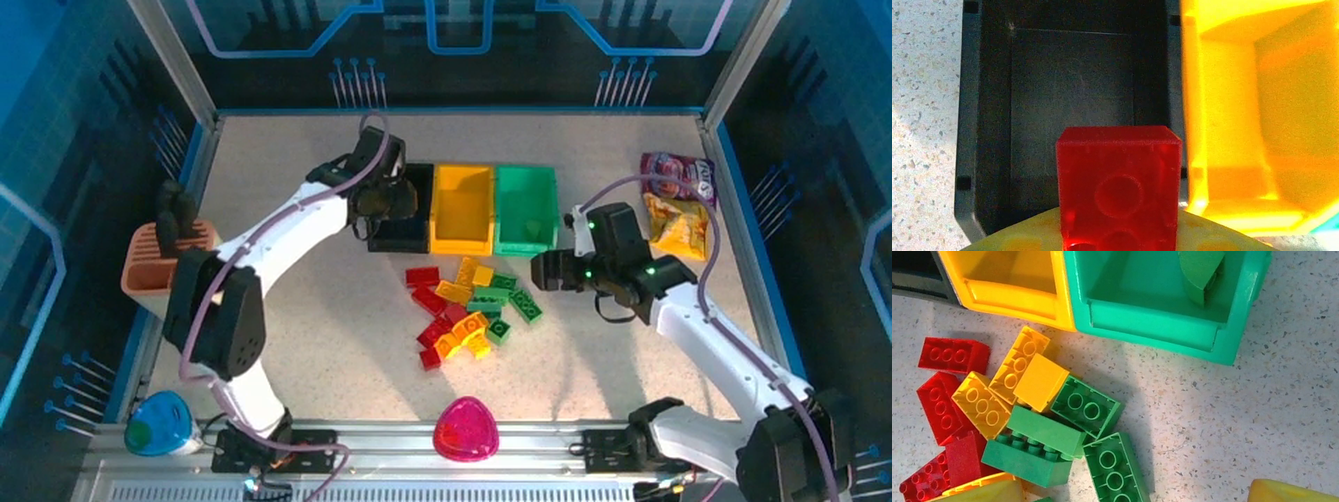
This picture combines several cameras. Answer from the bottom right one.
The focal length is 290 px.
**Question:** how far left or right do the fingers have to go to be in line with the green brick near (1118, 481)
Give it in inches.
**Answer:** 0.4 inches left

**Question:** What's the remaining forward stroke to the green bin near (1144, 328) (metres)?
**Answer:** 0.132 metres

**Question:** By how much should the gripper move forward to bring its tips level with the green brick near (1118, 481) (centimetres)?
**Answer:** 9.2 centimetres

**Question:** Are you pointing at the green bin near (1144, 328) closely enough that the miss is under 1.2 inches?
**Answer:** yes

